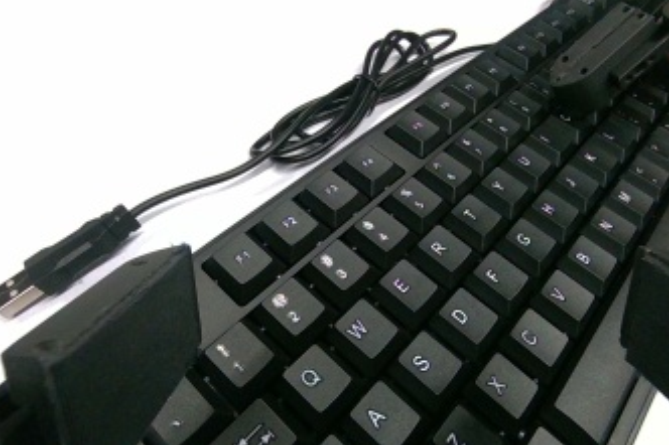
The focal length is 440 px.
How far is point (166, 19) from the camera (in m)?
0.24
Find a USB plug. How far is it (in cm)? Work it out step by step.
Location: (63, 260)
Endpoints: (55, 246), (75, 279)
Size in the image = sqrt((75 - 55)^2 + (279 - 246)^2) = 39 px
Physical size ≈ 1.2 cm
Distance from the camera = focal length * physical size / size in the image = 440 * 1.2 / 39 = 13.5 cm
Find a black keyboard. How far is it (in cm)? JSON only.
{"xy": [414, 288], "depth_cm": 13.0}
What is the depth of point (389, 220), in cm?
14.3
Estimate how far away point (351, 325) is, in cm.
12.1
